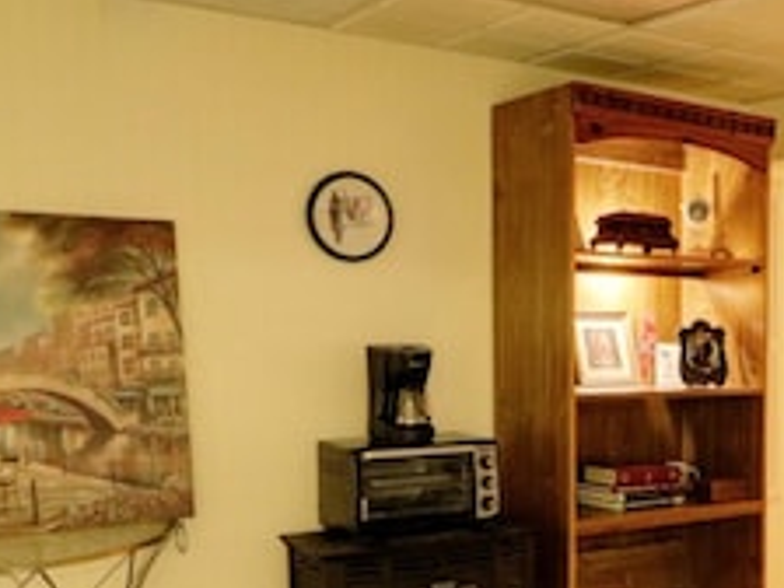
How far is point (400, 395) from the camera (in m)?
3.598
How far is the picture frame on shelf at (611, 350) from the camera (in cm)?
416.8
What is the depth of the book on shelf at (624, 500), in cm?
396.5
